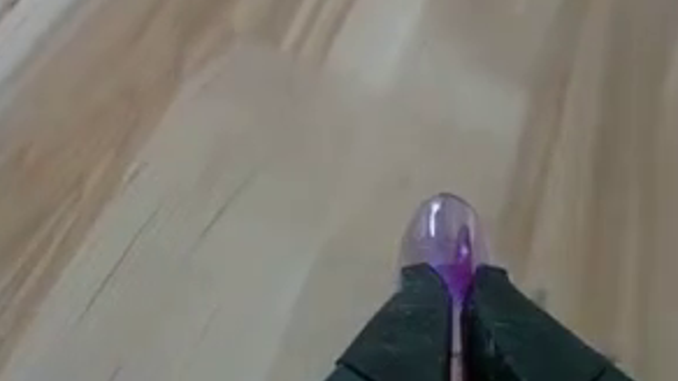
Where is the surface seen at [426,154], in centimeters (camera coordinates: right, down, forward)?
(2.1, -0.8, 17.6)

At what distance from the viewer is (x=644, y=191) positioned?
0.182 metres

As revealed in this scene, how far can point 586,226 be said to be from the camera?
0.568ft

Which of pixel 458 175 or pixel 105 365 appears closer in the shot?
pixel 105 365

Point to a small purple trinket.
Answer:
(442, 240)

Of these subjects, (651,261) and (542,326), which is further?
(651,261)

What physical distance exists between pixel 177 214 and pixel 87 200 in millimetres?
18

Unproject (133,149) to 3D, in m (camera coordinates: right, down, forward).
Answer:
(-0.044, -0.009, 0.164)

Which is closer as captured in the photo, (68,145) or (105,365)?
(105,365)

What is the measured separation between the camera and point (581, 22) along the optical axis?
0.688 feet

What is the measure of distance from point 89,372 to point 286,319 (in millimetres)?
37

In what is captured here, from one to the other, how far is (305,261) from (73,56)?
7.2cm

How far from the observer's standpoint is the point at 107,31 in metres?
0.179

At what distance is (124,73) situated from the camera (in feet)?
0.571

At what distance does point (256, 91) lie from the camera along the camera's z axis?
0.178m

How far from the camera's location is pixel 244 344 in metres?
0.145

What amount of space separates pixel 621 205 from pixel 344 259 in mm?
70

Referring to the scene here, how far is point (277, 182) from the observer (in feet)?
0.543
